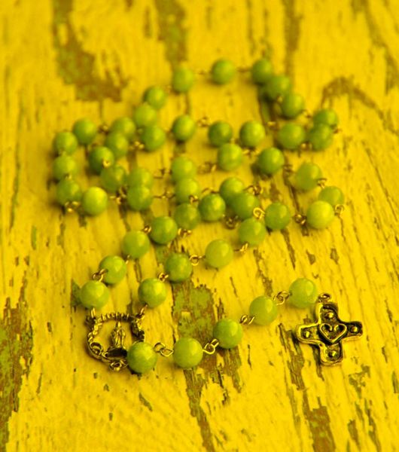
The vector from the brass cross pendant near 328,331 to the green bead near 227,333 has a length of 1.1 inches.
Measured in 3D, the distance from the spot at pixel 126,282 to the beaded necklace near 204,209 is 1.3 inches.
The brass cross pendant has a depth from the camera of 13.1 inches.
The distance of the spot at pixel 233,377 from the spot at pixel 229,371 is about 0.1 inches.
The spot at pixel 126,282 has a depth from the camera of 13.8 inches.
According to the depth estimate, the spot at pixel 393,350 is 12.9 inches from the camera.
